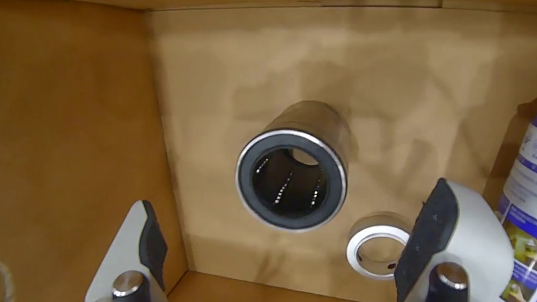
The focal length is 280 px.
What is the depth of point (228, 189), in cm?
21.9
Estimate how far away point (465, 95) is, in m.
0.151
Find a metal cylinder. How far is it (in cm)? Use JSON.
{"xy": [292, 170], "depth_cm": 17.2}
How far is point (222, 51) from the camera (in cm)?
17.3
